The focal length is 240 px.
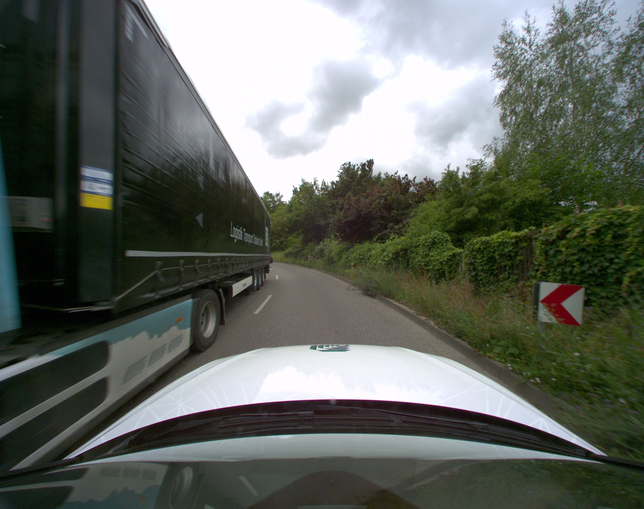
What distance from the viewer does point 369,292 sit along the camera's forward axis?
867cm

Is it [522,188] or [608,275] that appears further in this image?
[522,188]

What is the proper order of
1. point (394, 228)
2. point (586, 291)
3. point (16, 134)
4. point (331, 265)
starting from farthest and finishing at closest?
point (331, 265)
point (394, 228)
point (586, 291)
point (16, 134)

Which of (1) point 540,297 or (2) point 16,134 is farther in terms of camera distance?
(1) point 540,297

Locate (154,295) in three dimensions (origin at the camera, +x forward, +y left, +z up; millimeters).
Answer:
(2631, 1878, -452)

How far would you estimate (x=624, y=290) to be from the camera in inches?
111

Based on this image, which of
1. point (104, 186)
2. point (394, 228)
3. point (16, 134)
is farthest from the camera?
point (394, 228)

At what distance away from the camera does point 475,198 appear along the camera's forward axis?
282 inches

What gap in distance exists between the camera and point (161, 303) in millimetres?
3030

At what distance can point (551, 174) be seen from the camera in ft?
26.8

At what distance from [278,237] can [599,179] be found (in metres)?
45.5

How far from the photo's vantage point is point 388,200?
12463 millimetres

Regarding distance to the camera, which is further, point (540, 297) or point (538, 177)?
point (538, 177)

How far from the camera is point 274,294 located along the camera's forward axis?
9.65m

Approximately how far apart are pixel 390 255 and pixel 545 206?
5.47 meters

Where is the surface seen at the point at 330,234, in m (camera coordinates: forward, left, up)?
(28.05, -0.51, 2.14)

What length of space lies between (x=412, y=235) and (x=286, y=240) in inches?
1662

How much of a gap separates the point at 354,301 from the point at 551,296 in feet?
17.4

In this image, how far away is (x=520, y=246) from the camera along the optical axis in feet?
14.3

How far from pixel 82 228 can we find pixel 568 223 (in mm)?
5513

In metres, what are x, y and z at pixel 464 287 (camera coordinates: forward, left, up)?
(5.32, -3.05, -0.74)

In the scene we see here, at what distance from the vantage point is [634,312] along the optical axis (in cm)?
270

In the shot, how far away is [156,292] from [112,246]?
30.4 inches
